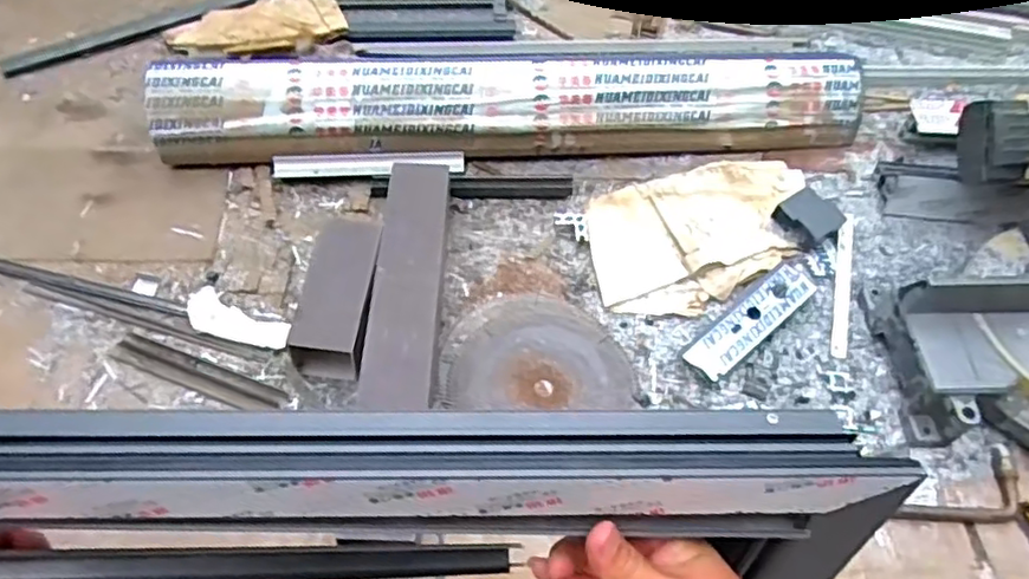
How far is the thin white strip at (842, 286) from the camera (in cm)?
101.7
